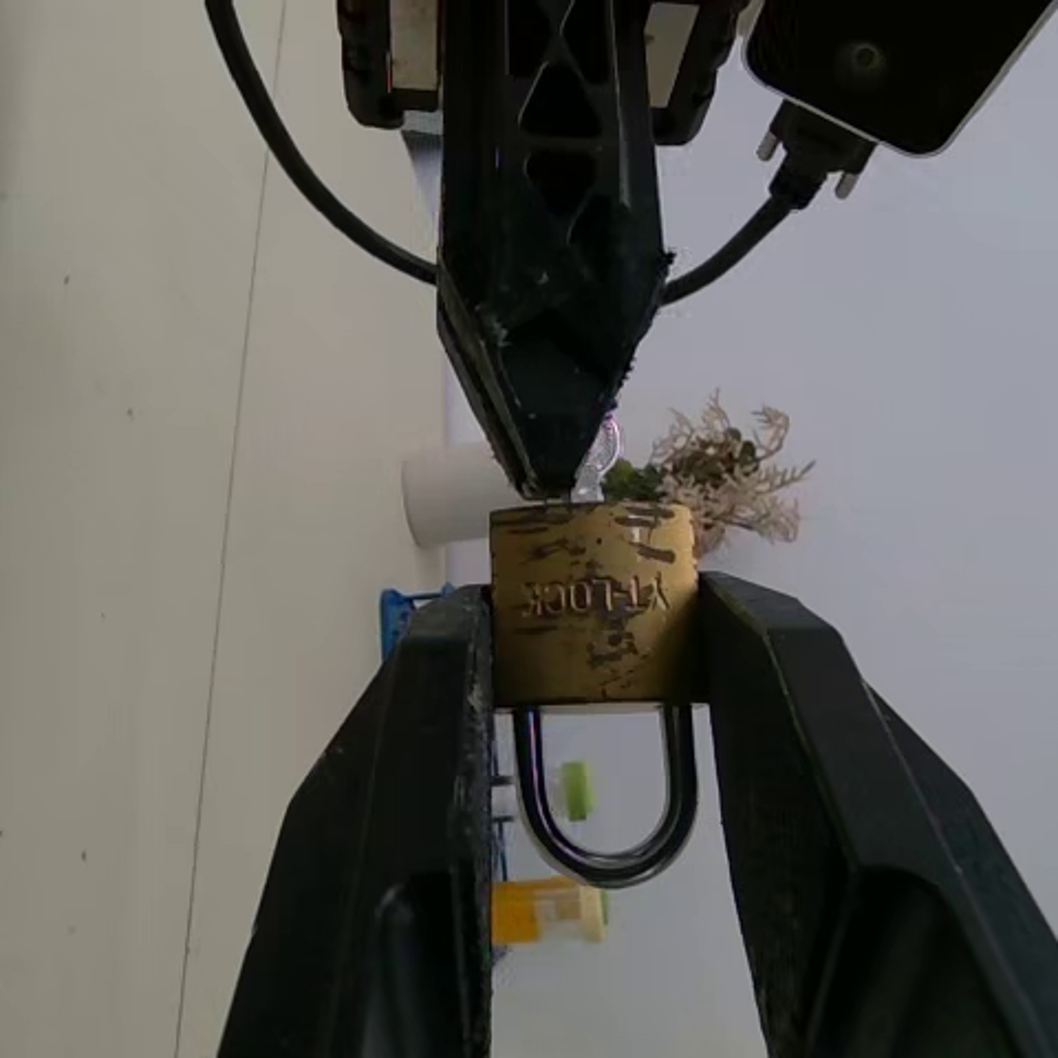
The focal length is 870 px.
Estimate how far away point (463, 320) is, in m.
0.105
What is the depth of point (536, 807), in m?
0.094
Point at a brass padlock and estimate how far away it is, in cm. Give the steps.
Pixel: (594, 602)
Endpoints: (492, 603), (695, 603)
Size in the image = 695 - 492 = 203 px
Real size ~ 2.3 cm
Depth = focal length * real size / size in the image = 870 * 2.3 / 203 = 9.9 cm
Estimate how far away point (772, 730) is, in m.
0.073
